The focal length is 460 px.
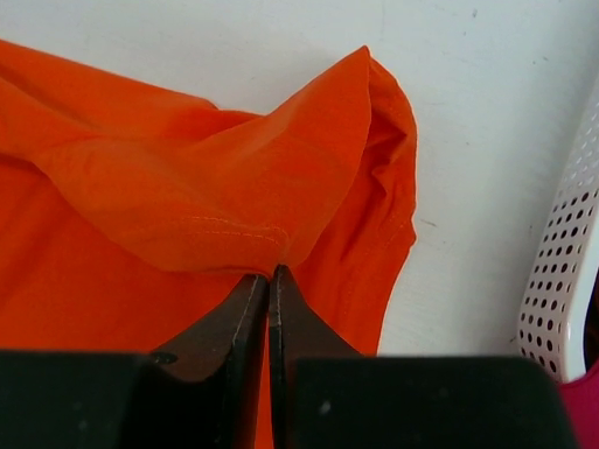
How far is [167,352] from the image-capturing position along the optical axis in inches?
3.07

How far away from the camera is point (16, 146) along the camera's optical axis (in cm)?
26.0

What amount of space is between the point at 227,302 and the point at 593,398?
20.7 cm

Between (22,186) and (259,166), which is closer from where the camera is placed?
(259,166)

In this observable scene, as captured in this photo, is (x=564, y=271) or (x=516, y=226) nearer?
(x=564, y=271)

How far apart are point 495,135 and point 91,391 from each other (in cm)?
34.8

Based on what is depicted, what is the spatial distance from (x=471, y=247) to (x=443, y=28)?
6.41 inches

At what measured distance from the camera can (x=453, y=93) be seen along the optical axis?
333 mm

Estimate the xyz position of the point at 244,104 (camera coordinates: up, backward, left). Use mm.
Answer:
(82, -311, 38)

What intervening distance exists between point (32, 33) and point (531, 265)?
1.238 feet

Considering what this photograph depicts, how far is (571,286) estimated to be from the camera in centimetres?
24.6

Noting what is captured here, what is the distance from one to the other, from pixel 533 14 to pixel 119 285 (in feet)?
1.176

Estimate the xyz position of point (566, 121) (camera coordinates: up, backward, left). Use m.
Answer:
(0.076, -0.342, -0.198)

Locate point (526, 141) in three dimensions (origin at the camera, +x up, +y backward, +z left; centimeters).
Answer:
(6.0, -33.5, -16.5)

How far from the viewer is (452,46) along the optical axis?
13.30 inches

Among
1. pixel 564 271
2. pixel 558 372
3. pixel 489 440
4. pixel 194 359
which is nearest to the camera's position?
pixel 489 440

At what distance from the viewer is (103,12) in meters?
0.306

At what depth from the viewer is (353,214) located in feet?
1.013

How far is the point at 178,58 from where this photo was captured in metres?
0.309

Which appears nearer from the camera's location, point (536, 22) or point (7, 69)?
point (7, 69)

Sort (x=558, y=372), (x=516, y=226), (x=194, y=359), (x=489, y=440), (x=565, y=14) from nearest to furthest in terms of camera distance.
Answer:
(x=489, y=440)
(x=194, y=359)
(x=558, y=372)
(x=516, y=226)
(x=565, y=14)

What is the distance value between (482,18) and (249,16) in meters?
0.175

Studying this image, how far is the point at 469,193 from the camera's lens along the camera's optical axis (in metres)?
0.325
